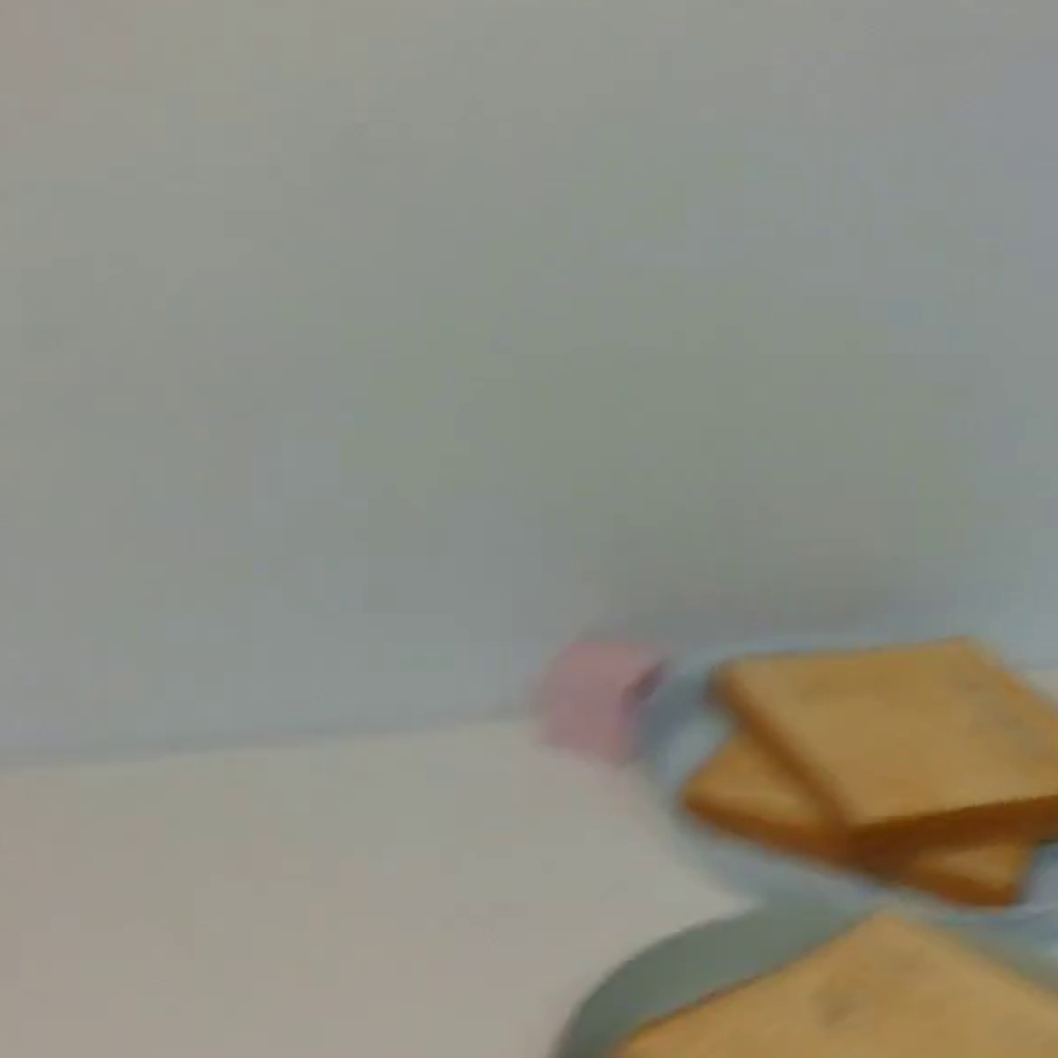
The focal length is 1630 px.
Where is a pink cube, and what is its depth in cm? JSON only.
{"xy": [602, 674], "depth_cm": 58.1}
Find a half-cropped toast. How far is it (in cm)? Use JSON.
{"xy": [890, 1020], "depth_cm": 39.6}
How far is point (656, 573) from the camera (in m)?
0.623
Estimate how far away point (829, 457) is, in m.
0.622
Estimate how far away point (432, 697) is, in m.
0.608
